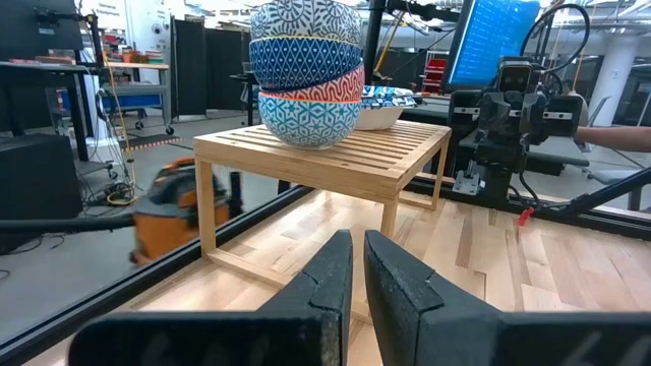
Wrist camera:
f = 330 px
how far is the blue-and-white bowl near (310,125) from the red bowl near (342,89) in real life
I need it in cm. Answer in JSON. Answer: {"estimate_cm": 4.7}
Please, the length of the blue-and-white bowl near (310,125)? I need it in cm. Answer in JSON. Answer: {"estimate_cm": 9.9}
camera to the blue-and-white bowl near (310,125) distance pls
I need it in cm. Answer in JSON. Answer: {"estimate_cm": 32.8}
